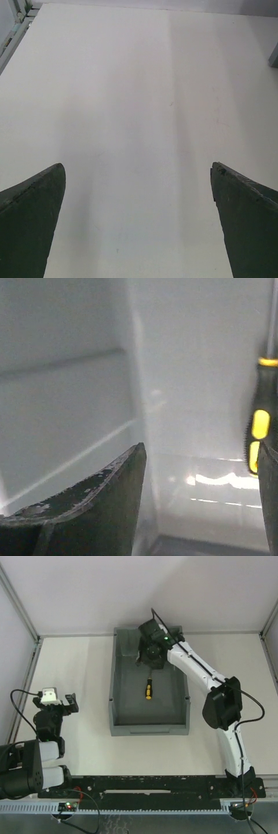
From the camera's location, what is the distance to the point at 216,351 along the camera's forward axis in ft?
0.859

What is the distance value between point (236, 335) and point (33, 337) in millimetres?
154

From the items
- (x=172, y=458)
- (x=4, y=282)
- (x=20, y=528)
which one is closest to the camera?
(x=20, y=528)

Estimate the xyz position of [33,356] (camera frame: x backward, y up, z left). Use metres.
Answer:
(-0.208, 0.038, 0.064)

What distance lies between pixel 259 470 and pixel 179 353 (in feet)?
0.553

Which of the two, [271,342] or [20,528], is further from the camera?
[271,342]

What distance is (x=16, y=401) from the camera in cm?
20.0

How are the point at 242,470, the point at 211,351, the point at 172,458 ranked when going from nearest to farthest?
1. the point at 211,351
2. the point at 242,470
3. the point at 172,458

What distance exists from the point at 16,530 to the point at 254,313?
0.783 feet

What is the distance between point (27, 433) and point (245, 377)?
174mm

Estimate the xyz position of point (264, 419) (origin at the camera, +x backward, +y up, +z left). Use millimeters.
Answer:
(-235, -2, -103)

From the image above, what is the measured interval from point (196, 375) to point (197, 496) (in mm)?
131

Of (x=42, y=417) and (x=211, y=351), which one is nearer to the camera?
(x=42, y=417)

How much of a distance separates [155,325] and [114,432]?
105mm

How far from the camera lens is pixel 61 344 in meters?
0.227

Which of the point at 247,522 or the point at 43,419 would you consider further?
the point at 247,522

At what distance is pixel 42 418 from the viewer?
21.7 cm

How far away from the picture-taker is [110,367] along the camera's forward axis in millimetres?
277

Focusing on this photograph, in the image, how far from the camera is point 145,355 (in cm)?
29.7

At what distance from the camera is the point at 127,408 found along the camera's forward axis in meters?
0.303

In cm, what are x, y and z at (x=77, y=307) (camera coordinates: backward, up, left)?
(-23.7, 8.1, 4.3)

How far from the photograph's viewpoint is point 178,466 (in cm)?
32.1

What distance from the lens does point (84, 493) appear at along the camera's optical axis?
0.093m
